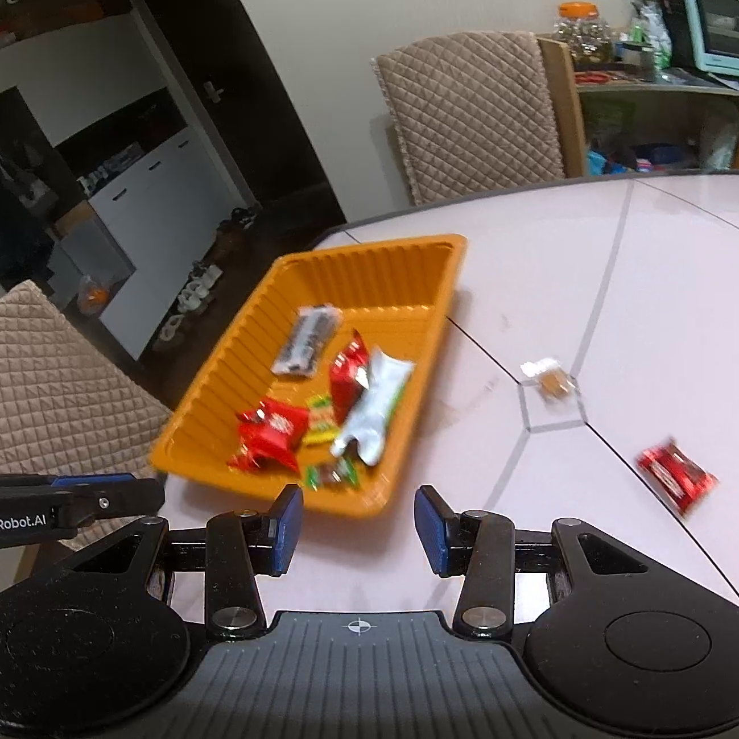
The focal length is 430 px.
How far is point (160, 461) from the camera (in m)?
0.32
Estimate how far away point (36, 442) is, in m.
0.70
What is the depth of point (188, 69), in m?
2.19
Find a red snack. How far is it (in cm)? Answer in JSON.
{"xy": [686, 483], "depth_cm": 20.8}
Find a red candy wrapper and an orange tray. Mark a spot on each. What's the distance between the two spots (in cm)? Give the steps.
Red candy wrapper: at (272, 429), depth ~ 34.3 cm
Orange tray: at (392, 290), depth ~ 42.8 cm
Difference across the image ~ 17.1 cm
Depth difference = 42.8 - 34.3 = 8.5 cm
Total distance = sqrt(difference across the image**2 + depth difference**2) = sqrt(17.1**2 + 8.5**2) = 19.1 cm
